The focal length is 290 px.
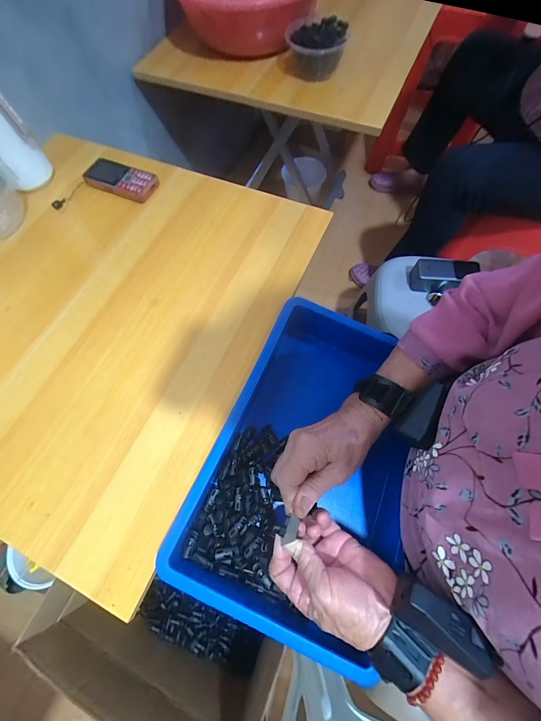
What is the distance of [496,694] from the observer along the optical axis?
8.76 inches

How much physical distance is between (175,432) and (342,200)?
48.55 inches

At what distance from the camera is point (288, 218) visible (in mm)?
499

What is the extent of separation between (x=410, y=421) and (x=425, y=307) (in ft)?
1.509

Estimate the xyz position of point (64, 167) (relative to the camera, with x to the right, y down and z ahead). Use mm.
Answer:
(-390, -365, 549)

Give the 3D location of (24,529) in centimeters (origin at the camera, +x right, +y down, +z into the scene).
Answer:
(-27.0, 18.7, 32.0)

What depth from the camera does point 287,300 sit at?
41.5 centimetres

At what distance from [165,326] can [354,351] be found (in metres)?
0.281

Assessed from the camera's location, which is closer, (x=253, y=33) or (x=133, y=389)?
(x=133, y=389)

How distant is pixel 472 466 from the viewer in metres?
0.246

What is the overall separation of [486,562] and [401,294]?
1.872 ft

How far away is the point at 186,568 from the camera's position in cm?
30.8

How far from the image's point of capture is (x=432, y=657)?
0.230 m

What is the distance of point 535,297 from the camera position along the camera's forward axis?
246 millimetres

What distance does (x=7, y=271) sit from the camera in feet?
1.546

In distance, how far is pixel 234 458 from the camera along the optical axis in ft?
1.231

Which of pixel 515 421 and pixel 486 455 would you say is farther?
pixel 486 455

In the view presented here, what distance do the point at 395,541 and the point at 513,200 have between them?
30.12 inches

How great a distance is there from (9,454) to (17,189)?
1.577 ft

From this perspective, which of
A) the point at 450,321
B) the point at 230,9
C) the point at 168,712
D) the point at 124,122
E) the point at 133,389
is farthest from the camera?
the point at 124,122

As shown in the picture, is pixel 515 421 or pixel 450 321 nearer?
pixel 515 421

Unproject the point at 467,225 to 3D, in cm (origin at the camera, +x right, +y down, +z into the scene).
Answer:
(49.9, -34.1, 73.5)

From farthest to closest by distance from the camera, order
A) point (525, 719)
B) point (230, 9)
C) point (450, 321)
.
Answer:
point (230, 9)
point (450, 321)
point (525, 719)
